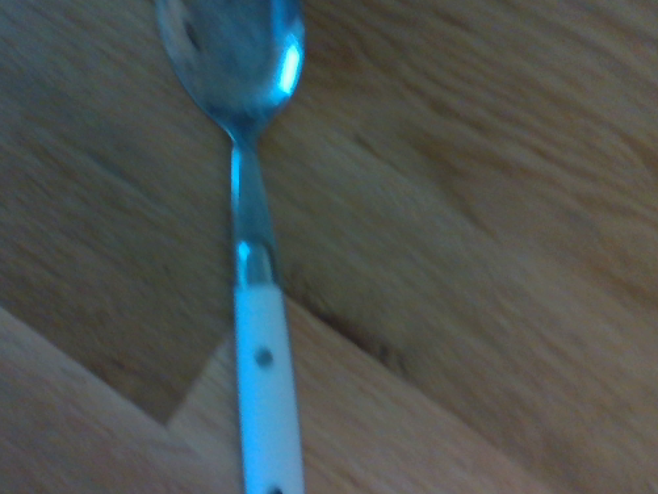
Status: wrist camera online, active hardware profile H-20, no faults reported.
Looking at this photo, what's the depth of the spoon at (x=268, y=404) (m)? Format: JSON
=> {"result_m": 0.225}
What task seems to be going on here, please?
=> The camera seems to be viewing a spoon on a wooden surface, possibly to pick it up.
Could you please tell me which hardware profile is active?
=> H-20
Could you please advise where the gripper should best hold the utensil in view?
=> By its white handle.
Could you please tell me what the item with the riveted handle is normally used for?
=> Eating or stirring food.
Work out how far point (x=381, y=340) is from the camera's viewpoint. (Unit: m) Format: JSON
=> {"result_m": 0.239}
